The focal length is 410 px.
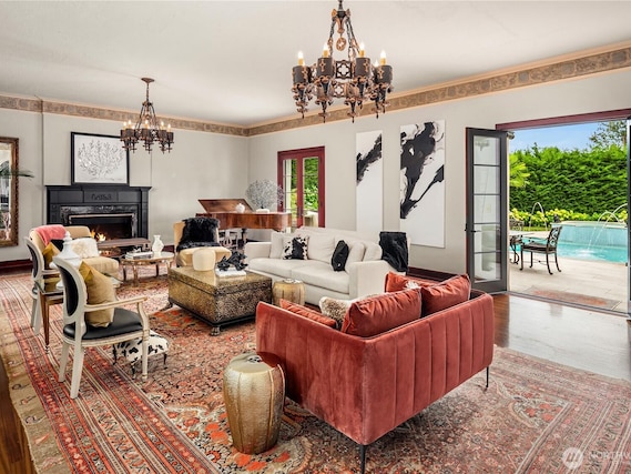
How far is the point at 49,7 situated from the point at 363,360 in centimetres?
402

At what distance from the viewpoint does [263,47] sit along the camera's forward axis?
461 cm

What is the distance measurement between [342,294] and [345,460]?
2329 mm

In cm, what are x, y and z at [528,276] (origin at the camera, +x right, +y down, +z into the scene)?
(348, 65, 681)

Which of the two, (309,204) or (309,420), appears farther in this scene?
(309,204)

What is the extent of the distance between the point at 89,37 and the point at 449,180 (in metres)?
4.89

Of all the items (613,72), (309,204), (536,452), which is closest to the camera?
(536,452)

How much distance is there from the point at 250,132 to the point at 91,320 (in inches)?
305

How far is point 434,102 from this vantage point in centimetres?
625

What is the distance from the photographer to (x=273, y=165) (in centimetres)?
929

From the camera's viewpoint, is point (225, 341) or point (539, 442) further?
point (225, 341)

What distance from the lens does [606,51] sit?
15.1 feet

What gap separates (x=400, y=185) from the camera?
6756mm

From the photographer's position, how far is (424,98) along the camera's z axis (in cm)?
636

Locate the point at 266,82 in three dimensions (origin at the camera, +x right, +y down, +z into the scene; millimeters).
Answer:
(-721, -2274, 6075)

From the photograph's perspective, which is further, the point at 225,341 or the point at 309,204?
the point at 309,204

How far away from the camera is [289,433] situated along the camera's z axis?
232 cm

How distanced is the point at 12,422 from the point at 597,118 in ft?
19.7

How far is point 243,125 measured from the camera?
978 centimetres

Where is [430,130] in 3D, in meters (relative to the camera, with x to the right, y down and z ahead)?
(1.75, -1.62, 6.30)

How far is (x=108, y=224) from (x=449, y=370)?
7407 millimetres

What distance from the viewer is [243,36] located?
14.1ft

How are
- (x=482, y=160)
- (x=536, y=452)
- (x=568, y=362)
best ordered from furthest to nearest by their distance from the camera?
(x=482, y=160) → (x=568, y=362) → (x=536, y=452)
